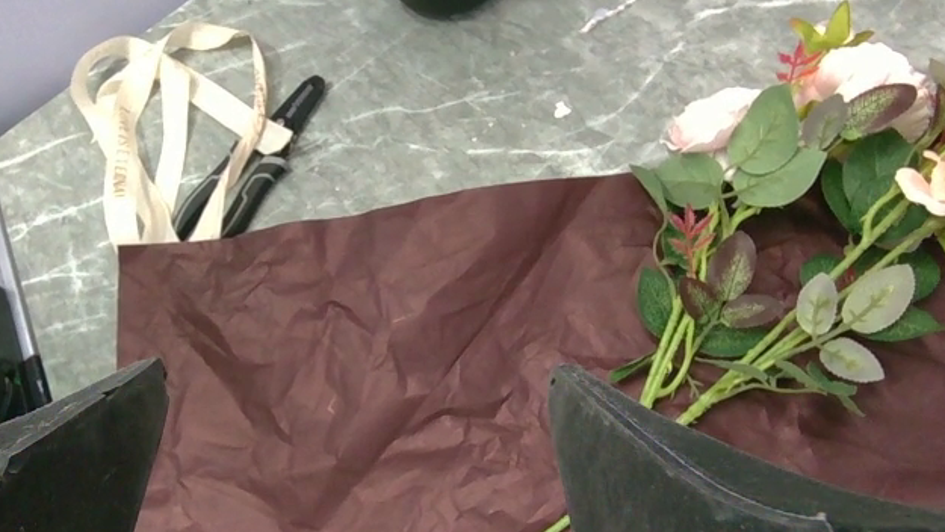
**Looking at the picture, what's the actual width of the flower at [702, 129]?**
2.8 centimetres

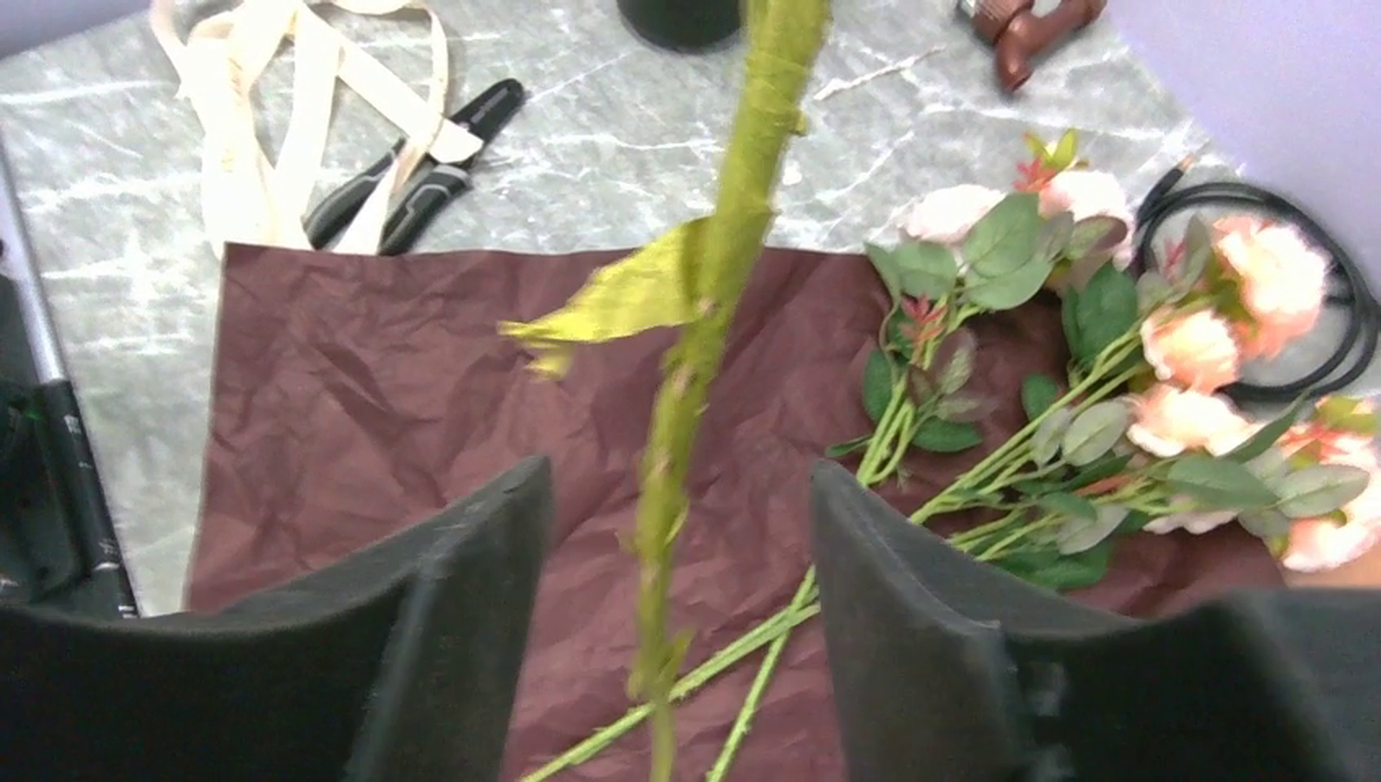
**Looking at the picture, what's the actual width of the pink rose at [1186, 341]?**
4.7 centimetres

